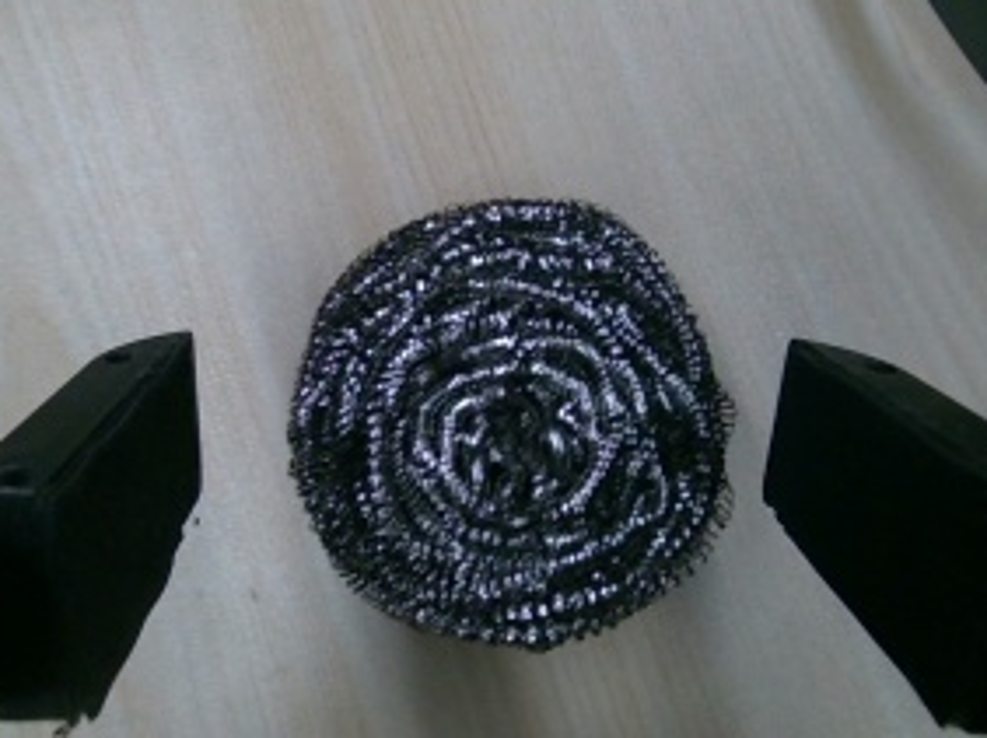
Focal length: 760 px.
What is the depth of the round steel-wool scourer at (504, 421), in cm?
9.5
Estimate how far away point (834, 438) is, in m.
0.084
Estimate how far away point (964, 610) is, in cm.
6.7
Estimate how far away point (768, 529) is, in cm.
12.6
